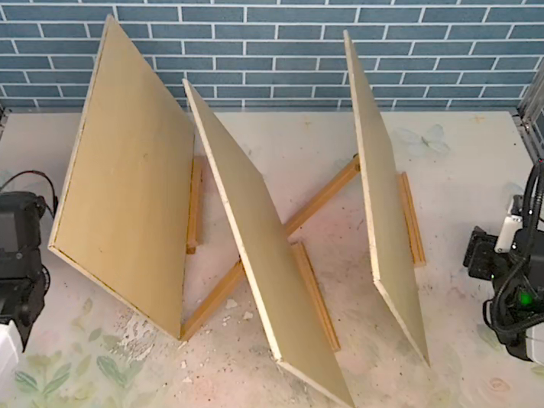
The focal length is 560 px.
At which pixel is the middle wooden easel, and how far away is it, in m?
(192, 241), 0.966 m
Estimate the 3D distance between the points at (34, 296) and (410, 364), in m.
0.59
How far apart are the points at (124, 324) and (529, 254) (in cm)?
61.5
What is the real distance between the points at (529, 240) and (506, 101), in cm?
61.6
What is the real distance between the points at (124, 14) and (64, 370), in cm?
64.1
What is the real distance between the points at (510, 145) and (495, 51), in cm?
19.9
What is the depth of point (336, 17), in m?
1.08
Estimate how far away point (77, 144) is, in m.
0.75
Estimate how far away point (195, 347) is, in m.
0.91
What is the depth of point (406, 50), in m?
1.15
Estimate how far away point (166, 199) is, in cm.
100.1
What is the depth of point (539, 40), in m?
1.14
